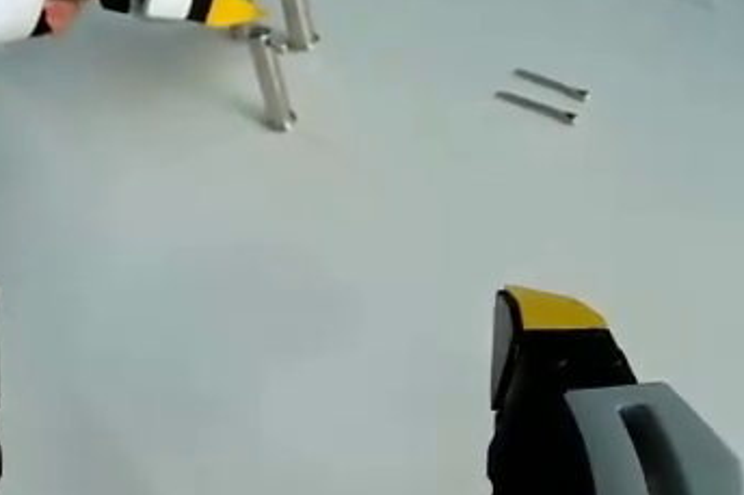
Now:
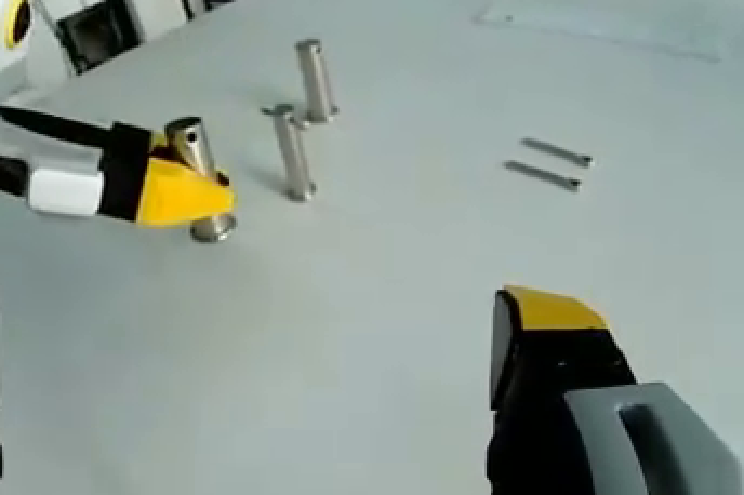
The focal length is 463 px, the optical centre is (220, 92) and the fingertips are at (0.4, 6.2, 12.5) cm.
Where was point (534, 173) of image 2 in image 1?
[526, 105]
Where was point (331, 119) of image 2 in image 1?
[312, 47]
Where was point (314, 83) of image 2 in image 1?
[294, 10]
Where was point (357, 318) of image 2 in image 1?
[342, 256]
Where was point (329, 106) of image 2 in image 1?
[310, 34]
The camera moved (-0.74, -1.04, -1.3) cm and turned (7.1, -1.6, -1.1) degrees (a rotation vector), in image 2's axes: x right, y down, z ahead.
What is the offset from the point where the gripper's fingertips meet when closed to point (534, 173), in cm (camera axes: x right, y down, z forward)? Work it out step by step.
In image 1: (526, 105)
Lens distortion: too large to triangulate
Depth ≈ 22.8 cm
Right of the camera ≈ 18.8 cm
Down from the camera ≈ 4.9 cm
From the fingertips = (right, down, depth) − fingertips = (18.8, 4.9, 22.8) − (0.4, 6.2, 12.5) = (18.4, -1.3, 10.3) cm
Is that point where the fingertips would close? no
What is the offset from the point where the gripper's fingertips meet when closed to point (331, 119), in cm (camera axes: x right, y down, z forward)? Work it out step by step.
In image 1: (312, 47)
Lens distortion: too large to triangulate
Depth ≈ 35.5 cm
Right of the camera ≈ 8.7 cm
Down from the camera ≈ 2.1 cm
From the fingertips = (right, down, depth) − fingertips = (8.7, 2.1, 35.5) − (0.4, 6.2, 12.5) = (8.3, -4.1, 23.0) cm
Is that point where the fingertips would close? no
